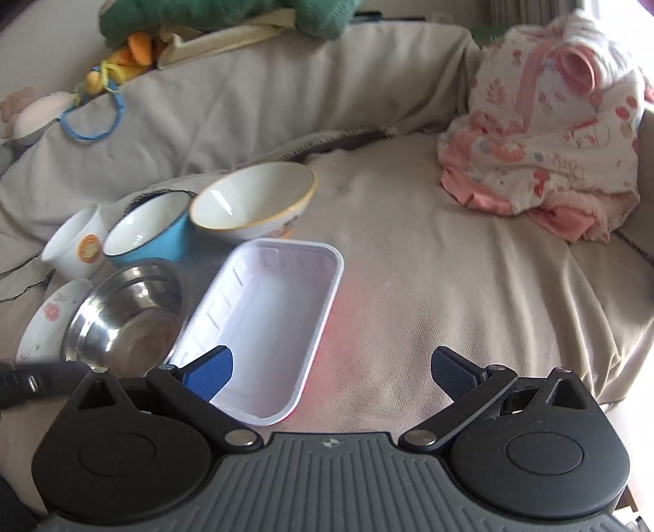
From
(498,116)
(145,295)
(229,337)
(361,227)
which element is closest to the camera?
(229,337)

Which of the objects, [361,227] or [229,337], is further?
[361,227]

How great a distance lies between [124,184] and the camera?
0.52 meters

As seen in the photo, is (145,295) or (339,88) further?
(339,88)

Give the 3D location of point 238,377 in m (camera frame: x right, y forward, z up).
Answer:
(-0.076, 0.231, -0.081)

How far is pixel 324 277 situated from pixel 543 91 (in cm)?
46.5

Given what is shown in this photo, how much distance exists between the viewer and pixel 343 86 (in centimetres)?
53.5

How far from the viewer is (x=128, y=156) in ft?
1.62

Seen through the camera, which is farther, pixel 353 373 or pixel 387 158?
pixel 387 158

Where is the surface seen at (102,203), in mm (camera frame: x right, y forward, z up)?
(-511, 524, 165)

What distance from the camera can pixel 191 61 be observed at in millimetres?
430

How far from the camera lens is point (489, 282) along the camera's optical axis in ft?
0.91

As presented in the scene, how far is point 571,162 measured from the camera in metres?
0.29

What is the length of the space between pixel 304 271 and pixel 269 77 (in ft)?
1.45

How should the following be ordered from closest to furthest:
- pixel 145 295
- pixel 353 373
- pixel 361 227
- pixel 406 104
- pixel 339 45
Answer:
pixel 353 373 → pixel 145 295 → pixel 361 227 → pixel 339 45 → pixel 406 104

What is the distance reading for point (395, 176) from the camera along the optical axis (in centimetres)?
43.3

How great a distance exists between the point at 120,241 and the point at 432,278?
1.253 ft

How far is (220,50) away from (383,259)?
0.51 metres

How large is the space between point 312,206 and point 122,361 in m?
0.29

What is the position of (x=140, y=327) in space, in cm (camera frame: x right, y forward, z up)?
(-19.8, 26.9, -5.2)

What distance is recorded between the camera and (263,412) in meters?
0.21

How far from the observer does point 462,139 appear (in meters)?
0.42

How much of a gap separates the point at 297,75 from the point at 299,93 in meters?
0.04
